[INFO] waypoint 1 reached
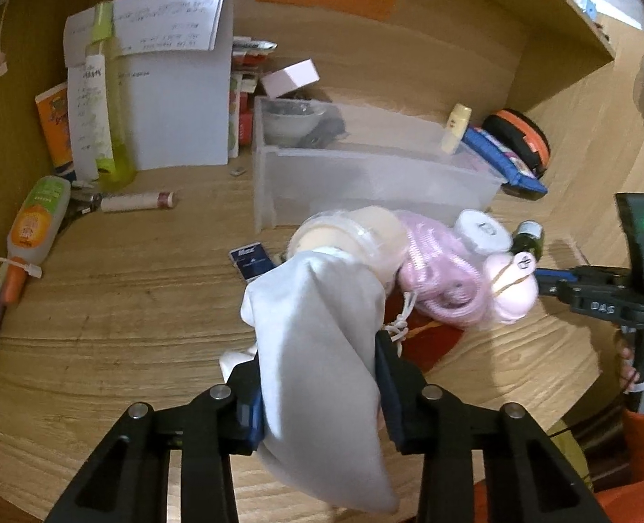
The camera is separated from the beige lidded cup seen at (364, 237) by 15.1 centimetres.
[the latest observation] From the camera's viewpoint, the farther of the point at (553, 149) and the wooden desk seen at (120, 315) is the point at (553, 149).
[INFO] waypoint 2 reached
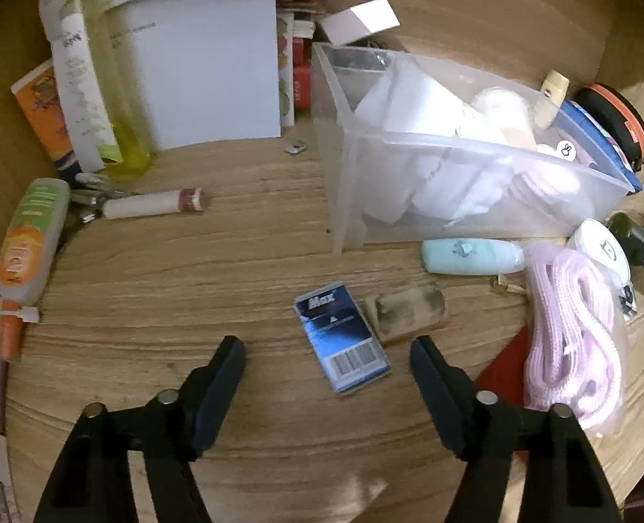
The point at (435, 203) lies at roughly 13.3 centimetres from the camera.
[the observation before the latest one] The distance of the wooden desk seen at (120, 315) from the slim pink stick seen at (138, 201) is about 12.4 centimetres.
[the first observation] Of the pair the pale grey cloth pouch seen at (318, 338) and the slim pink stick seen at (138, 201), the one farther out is the slim pink stick.
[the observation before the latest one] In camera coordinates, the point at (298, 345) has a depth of 8.6 centimetres.
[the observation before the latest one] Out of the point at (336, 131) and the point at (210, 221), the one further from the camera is the point at (336, 131).
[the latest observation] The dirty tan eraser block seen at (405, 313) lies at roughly 12.7 centimetres from the camera.
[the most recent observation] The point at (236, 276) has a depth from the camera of 14.7 centimetres.
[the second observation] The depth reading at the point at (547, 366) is 10.0 centimetres.
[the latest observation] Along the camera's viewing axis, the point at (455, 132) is 10.7 centimetres out.
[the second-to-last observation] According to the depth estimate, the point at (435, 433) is 6.0 centimetres from the camera.
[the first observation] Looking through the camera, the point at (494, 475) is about 4.9 centimetres away.
